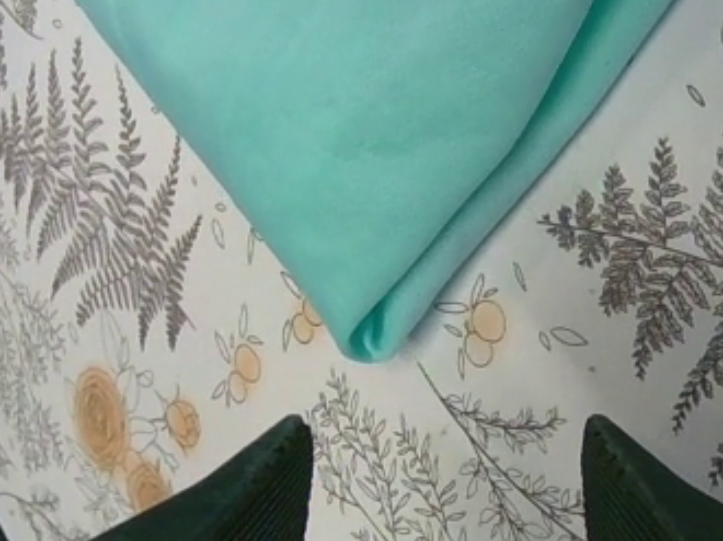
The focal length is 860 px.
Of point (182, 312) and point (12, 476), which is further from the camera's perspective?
point (12, 476)

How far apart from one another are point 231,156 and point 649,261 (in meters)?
0.106

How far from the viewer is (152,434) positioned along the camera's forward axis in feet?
1.015

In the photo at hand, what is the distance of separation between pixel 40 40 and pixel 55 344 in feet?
0.387

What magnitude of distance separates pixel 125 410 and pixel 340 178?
0.166 meters

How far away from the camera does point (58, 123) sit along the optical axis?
0.342m

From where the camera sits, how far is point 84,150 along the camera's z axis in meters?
0.328

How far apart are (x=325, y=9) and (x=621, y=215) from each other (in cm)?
7.9

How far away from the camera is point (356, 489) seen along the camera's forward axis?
0.771 feet

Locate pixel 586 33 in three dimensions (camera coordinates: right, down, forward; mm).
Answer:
(44, -46, 167)

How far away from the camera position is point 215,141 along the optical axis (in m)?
0.222

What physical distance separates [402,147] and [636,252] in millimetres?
54

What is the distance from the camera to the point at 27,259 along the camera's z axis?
0.369m

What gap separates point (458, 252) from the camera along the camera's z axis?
19.6cm

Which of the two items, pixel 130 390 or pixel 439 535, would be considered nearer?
pixel 439 535

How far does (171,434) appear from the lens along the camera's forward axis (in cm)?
30.0

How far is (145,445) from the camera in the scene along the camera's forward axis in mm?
314

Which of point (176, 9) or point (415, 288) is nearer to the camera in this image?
point (415, 288)

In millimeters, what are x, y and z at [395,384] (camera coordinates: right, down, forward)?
(9, 30, 222)

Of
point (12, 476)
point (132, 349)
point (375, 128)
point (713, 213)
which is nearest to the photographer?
point (713, 213)

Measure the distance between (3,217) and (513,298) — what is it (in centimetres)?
26.7

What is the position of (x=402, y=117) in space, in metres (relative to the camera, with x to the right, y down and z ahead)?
(0.009, -0.032, 0.182)

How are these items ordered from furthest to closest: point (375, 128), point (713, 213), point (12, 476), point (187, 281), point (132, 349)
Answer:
point (12, 476), point (132, 349), point (187, 281), point (375, 128), point (713, 213)
